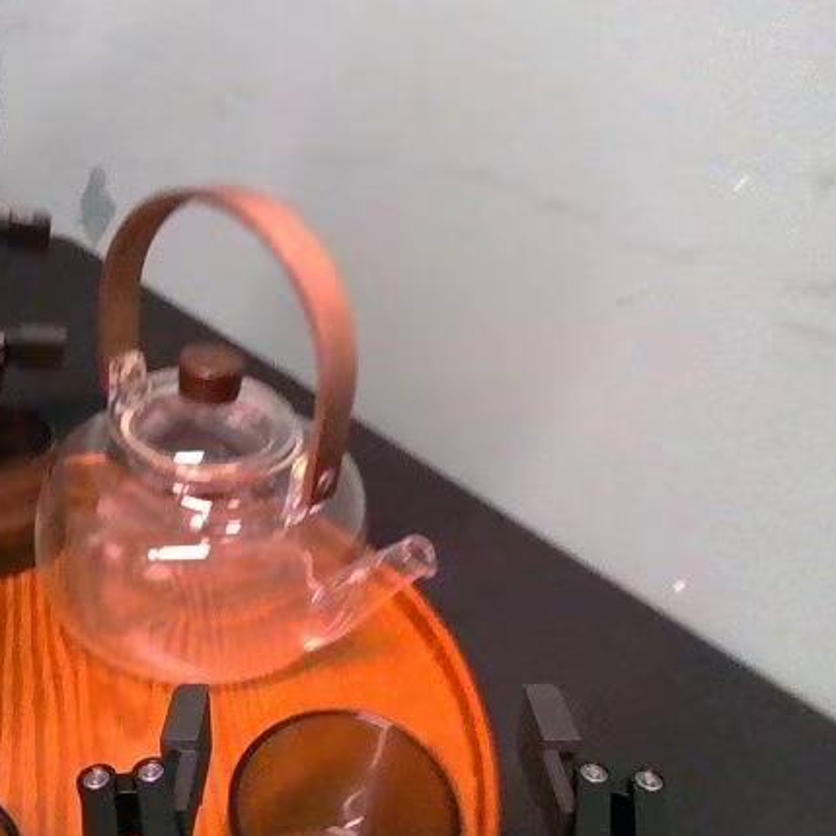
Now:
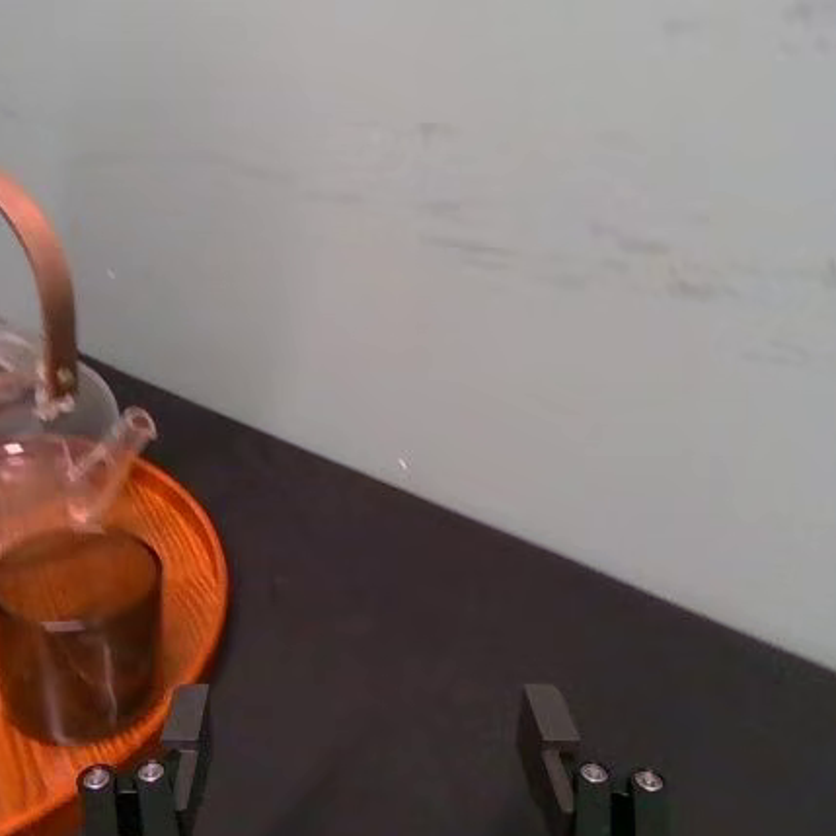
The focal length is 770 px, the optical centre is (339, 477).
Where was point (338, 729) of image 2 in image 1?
out of view
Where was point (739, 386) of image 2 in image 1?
out of view
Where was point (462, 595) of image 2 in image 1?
[783, 815]
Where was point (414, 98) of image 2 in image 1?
[812, 135]
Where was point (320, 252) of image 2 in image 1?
[619, 312]
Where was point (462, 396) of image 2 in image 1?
[791, 528]
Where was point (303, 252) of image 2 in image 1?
[594, 308]
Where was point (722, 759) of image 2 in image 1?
out of view
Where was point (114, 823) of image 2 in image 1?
on the gripper
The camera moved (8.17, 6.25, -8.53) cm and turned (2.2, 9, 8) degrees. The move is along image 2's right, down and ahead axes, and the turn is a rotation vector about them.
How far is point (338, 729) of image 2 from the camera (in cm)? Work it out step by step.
Match in image 1: out of view, so can't triangulate
Estimated depth ≈ 32.0 cm
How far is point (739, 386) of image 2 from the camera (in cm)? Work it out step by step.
Match in image 1: out of view, so can't triangulate
Estimated depth ≈ 38.4 cm
